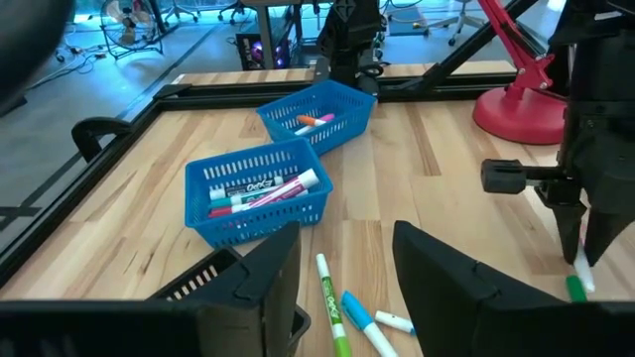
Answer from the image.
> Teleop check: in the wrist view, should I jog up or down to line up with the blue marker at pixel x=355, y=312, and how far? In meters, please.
down: 0.147
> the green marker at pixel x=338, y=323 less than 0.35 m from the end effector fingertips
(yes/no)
yes
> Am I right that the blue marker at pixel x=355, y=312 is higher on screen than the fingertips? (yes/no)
no
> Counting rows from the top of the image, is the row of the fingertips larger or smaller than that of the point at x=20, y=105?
larger
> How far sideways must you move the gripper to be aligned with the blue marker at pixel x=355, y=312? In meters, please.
right: 0.021
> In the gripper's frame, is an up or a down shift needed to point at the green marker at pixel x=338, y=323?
down
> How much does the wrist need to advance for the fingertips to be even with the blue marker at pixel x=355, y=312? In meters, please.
0.126
